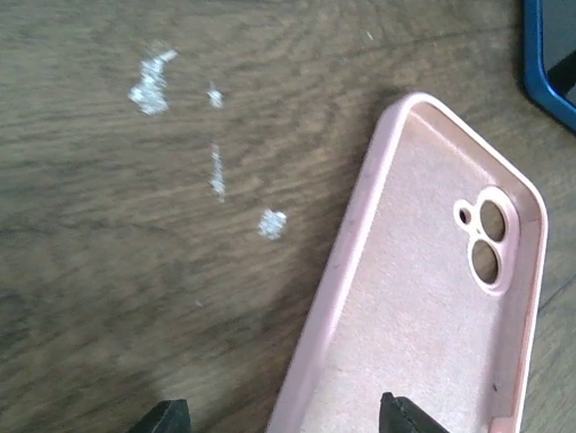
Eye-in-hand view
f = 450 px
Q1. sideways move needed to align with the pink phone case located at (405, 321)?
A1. 0.037 m right

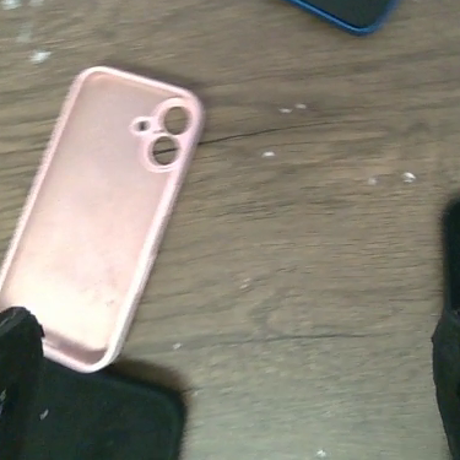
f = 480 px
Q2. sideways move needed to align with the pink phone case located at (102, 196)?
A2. 0.073 m left

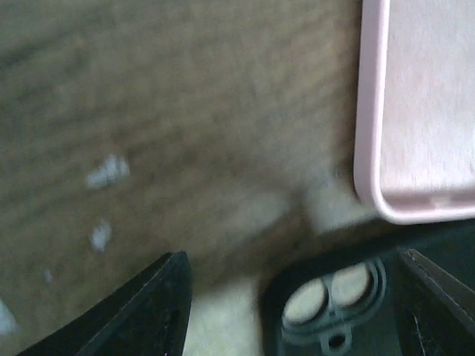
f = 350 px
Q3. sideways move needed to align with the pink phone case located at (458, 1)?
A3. 0.060 m right

